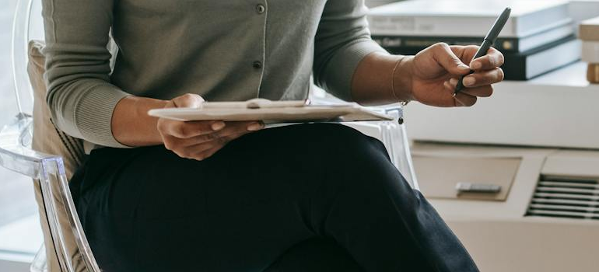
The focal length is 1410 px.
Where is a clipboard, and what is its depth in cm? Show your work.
Pixel: (271, 113)
Edge pixels: (148, 113), (390, 117)
Apparent size = sqrt((390 - 148)**2 + (117 - 113)**2) = 242 px
Physical size ~ 26.8 cm
Depth = focal length * physical size / apparent size = 1410 * 26.8 / 242 = 156.1 cm
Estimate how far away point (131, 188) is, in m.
1.752
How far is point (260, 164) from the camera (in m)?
1.683
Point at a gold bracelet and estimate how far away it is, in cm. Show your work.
Pixel: (394, 82)
Edge pixels: (397, 60), (401, 105)
Apparent size = sqrt((401 - 397)**2 + (105 - 60)**2) = 45 px
Physical size ~ 6.4 cm
Depth = focal length * physical size / apparent size = 1410 * 6.4 / 45 = 200.5 cm
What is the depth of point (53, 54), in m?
1.820
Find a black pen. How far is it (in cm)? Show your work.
Pixel: (487, 42)
Edge pixels: (453, 94), (509, 8)
Apparent size = sqrt((509 - 453)**2 + (94 - 8)**2) = 103 px
Physical size ~ 13.2 cm
Depth = focal length * physical size / apparent size = 1410 * 13.2 / 103 = 180.7 cm
